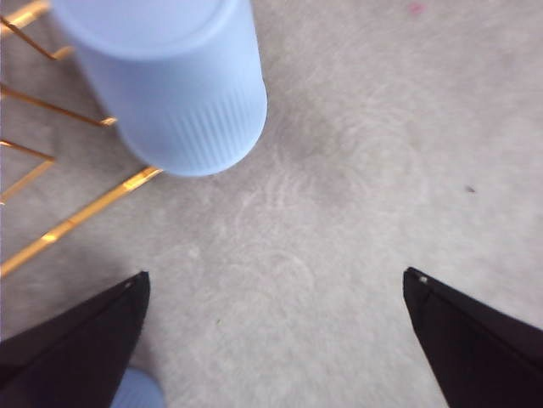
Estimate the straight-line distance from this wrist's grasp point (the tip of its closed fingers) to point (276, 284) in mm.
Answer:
128

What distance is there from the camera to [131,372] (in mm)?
247

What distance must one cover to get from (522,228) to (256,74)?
0.746 ft

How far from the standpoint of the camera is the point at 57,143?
24.8 centimetres

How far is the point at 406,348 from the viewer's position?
26.5cm

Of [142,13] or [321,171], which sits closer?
[142,13]

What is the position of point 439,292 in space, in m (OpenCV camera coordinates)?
(0.046, 0.025, 0.111)

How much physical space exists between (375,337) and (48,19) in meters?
0.299

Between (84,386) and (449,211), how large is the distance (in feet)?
0.807

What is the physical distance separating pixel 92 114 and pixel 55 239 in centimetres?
8.3

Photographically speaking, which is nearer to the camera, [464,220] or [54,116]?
[54,116]

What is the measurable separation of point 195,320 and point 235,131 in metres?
0.141

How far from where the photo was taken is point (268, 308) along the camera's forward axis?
0.257m

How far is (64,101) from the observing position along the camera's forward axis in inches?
9.79

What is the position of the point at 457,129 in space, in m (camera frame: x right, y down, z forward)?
(0.126, -0.053, 0.272)

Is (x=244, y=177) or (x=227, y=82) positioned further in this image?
(x=244, y=177)

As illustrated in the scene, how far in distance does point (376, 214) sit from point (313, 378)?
11.8cm

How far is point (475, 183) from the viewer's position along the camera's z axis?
0.895 feet

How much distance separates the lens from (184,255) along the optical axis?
0.253 metres

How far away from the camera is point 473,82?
0.898 ft

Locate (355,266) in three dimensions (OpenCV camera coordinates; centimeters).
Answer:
(5.3, 4.2, 26.3)

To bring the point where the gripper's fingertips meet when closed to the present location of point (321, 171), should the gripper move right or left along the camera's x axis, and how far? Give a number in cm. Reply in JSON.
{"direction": "right", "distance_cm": 3.0}

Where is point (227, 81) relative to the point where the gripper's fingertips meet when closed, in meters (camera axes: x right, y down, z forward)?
(-0.018, -0.071, 0.004)

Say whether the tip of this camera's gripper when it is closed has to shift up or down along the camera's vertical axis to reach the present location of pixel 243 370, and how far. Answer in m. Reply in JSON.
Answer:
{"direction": "down", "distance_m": 0.082}

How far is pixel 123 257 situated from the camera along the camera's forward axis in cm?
25.0

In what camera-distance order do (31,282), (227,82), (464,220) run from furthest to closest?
(464,220) > (31,282) > (227,82)

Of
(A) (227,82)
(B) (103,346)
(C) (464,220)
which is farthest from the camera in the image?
(C) (464,220)
